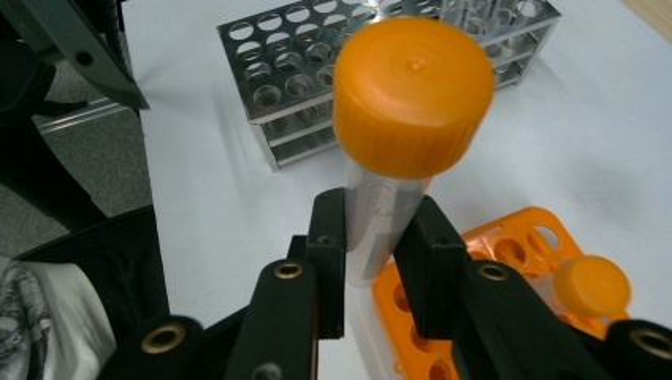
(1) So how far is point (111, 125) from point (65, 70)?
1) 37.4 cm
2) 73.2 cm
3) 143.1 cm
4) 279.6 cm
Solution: 1
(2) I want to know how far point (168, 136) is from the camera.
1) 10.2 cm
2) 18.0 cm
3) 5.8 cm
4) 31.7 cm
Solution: 4
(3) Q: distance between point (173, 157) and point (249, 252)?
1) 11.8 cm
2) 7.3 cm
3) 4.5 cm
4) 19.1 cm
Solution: 1
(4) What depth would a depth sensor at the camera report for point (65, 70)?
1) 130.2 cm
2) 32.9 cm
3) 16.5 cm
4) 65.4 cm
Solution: 1
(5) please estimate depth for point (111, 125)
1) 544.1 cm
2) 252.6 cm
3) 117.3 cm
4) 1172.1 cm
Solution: 3
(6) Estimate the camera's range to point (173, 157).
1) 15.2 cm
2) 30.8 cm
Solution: 2
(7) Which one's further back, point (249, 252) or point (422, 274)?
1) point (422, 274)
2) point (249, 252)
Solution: 2
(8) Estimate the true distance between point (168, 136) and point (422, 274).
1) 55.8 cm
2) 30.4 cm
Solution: 2
